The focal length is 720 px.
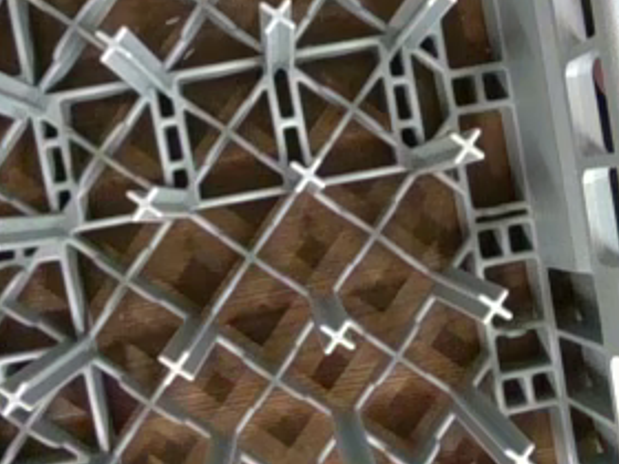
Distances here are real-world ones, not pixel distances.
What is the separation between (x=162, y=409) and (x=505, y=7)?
0.744ft

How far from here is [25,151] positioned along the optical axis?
12.24 inches

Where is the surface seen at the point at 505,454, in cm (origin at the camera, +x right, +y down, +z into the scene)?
(7.8, 8.9, 28.2)

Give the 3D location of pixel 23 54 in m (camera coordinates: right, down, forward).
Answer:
(-0.120, -0.074, 0.304)

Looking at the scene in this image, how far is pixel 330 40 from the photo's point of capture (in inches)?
12.29

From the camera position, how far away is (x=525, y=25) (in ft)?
0.95

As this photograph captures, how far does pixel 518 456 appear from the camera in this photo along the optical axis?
278 millimetres

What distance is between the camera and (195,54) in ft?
1.02

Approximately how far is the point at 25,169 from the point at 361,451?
0.18 metres

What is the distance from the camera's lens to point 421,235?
0.32m

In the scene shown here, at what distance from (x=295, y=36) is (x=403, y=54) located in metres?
0.06

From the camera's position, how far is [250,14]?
1.023 ft

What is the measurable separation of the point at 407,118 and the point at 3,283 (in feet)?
0.62

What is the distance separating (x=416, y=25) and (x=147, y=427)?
0.21m

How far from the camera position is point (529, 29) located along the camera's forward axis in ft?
0.93

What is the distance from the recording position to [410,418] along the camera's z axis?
1.064 feet

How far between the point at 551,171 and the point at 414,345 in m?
0.10

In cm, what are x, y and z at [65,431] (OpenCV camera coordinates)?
(-10.7, 8.8, 31.5)
